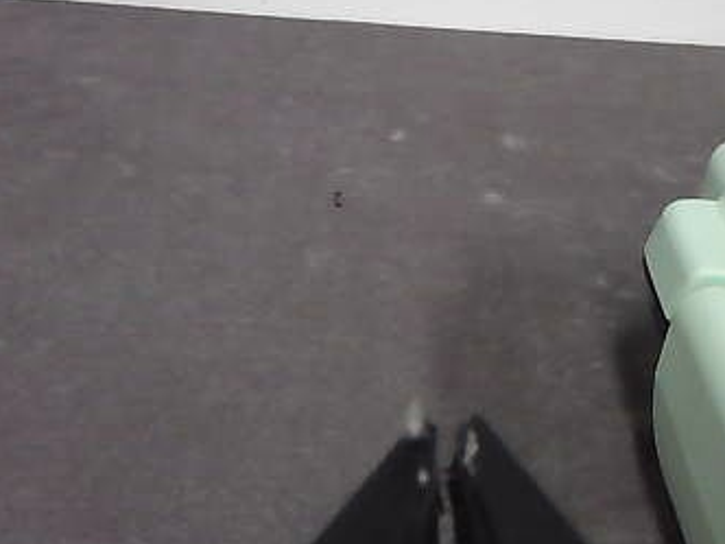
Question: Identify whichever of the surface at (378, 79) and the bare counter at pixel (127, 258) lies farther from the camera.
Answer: I think the surface at (378, 79).

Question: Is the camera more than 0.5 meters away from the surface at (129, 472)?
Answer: No

